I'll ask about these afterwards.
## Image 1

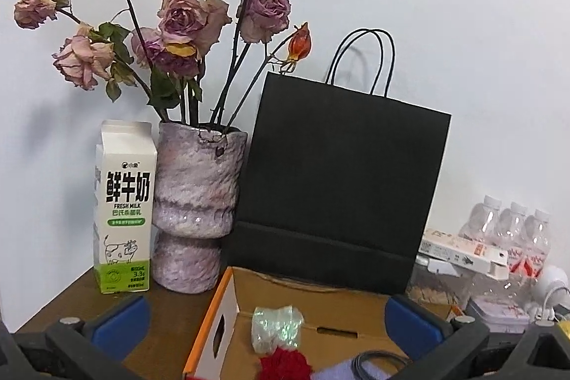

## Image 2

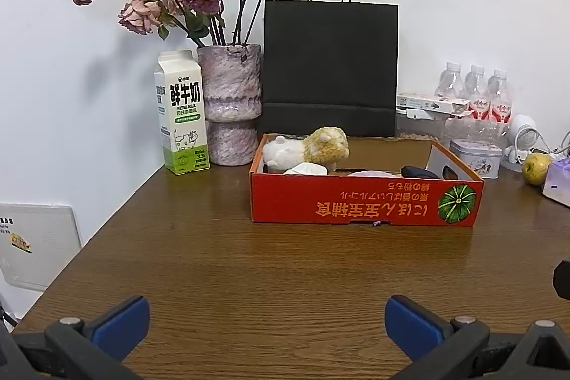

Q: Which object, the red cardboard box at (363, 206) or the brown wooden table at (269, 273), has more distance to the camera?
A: red cardboard box
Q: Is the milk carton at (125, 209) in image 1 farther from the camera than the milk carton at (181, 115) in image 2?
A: no
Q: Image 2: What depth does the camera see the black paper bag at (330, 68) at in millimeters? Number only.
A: 648
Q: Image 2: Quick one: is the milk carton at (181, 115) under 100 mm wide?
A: yes
